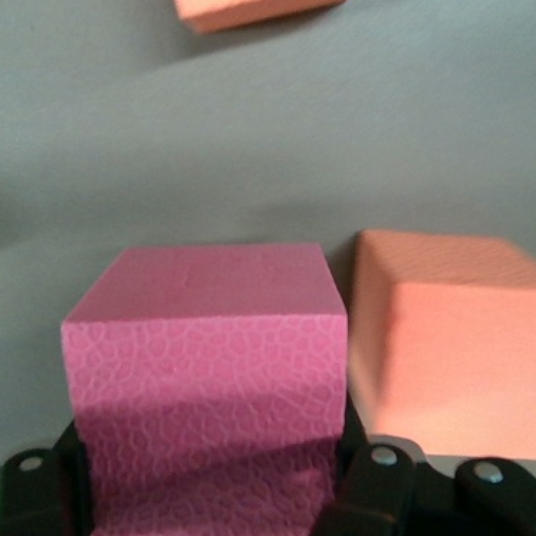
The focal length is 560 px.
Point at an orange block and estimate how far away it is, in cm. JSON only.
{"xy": [464, 339], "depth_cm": 17.8}
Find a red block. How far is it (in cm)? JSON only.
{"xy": [206, 354], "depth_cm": 11.3}
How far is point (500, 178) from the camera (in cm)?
22.7
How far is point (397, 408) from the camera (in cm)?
18.3
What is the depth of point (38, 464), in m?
0.111
